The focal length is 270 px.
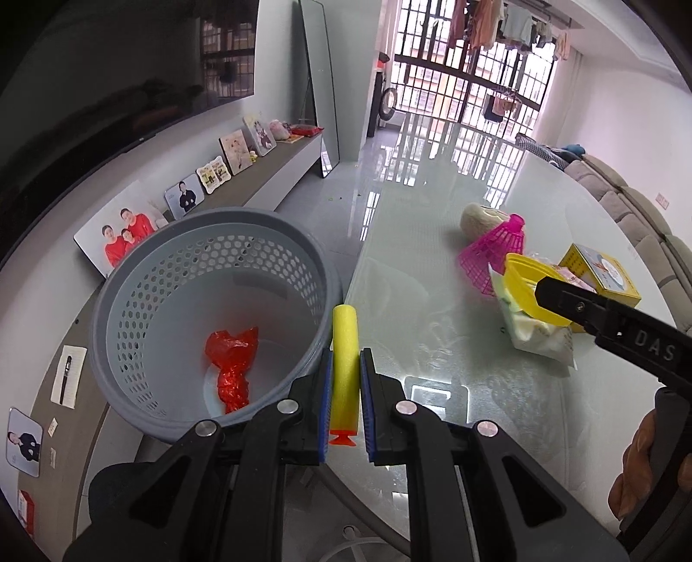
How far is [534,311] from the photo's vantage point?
14.6 centimetres

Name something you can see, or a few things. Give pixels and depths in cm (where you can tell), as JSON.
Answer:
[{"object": "crumpled red wrapper", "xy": [231, 372], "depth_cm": 37.7}, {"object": "yellow foam dart", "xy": [344, 333], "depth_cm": 12.5}, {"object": "grey perforated basket", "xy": [99, 329]}]

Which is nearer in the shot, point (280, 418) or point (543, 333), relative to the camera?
point (280, 418)

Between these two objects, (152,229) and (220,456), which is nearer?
(220,456)

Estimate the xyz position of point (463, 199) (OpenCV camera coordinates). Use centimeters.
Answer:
(16.8, -12.8, 33.9)

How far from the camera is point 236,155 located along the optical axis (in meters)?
1.024

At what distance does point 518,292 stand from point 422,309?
7.5 centimetres

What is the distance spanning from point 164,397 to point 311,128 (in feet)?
5.552

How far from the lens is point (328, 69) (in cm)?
152.4

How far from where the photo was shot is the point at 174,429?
0.443ft

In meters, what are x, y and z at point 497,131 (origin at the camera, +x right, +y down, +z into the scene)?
(2.167, -2.262, 2.856)

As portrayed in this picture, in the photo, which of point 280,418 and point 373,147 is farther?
point 373,147

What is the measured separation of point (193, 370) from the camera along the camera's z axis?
0.352 m

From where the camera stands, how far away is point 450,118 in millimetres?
3066

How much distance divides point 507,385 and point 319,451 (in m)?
0.161

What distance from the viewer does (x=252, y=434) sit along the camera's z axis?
6.0 cm

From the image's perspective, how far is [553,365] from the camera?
6.73 inches
